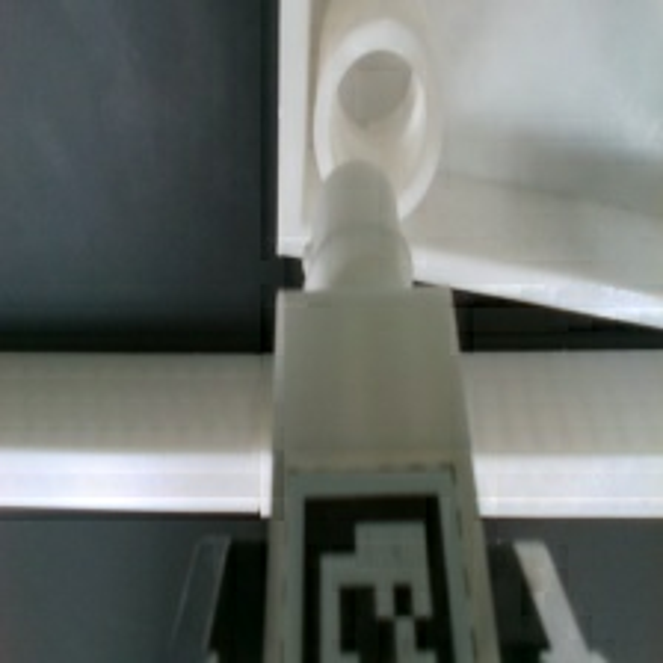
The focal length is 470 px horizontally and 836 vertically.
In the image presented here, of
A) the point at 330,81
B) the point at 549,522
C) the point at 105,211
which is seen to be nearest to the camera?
the point at 330,81

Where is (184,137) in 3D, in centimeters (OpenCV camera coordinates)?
(-5.1, -3.6, 15.8)

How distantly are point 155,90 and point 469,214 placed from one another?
10.3 centimetres

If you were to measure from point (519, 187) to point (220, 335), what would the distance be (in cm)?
11.8

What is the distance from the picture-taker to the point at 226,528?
9.55 inches

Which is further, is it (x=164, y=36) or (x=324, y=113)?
(x=164, y=36)

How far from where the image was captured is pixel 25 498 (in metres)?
0.186

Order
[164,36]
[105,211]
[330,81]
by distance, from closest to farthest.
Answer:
[330,81] < [164,36] < [105,211]

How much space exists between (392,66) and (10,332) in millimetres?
169

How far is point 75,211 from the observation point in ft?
0.562

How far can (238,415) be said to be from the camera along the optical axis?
18.1 cm

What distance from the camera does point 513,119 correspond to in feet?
0.482

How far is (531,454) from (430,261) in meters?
0.066

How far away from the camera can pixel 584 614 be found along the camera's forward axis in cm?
26.3

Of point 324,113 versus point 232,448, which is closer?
point 324,113

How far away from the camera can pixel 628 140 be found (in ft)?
0.485

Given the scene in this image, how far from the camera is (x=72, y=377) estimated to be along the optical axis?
191 mm

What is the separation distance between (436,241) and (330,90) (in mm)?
42

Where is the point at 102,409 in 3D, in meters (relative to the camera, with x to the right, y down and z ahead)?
(-0.092, 0.018, 0.184)

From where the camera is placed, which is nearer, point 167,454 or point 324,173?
point 324,173

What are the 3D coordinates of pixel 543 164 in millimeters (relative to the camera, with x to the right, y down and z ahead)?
(67, -30, 152)

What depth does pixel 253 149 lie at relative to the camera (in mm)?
159

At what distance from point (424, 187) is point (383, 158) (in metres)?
0.017
